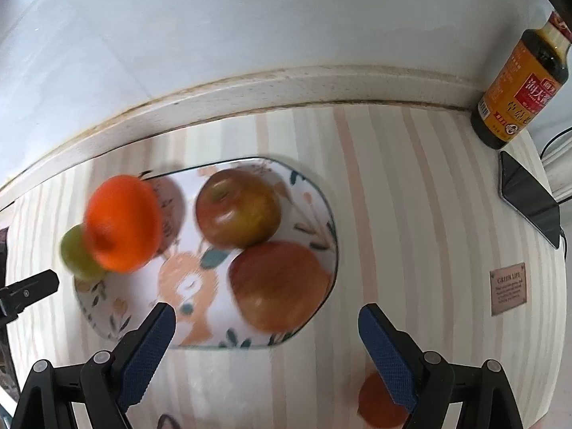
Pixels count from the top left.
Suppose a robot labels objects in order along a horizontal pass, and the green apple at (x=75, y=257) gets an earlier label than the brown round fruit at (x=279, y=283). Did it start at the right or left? left
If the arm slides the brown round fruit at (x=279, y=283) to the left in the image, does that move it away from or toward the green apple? toward
